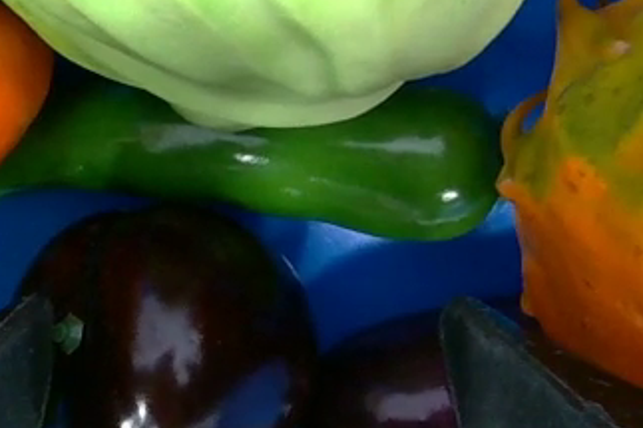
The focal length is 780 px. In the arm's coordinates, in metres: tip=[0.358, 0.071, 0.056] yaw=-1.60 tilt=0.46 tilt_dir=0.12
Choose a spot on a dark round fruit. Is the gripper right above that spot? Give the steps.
Dark round fruit: at (178, 391)
Going straight down, the gripper lands at: (253, 319)
Gap right in the image ≈ -0.013 m
Gap up in the image ≈ -0.008 m
Image right, in the arm's axes = (cos(yaw), sin(yaw)) = (cos(-1.60), sin(-1.60)) = (-0.029, -1.000)
Image up, in the arm's axes = (-sin(yaw), cos(yaw)) = (1.000, -0.029)
Move = gap right × image right + gap up × image up = -0.013 × (-0.029, -1.000) + (-0.008) × (1.000, -0.029) = (-0.008, 0.013) m
Goal = tip + move = (0.358, 0.071) + (-0.008, 0.013) = (0.350, 0.084) m
Length of the move = √((-0.008)² + 0.013²) = 0.015 m
Lined up (within 0.02 m)? 0.015 < 0.02, so yes
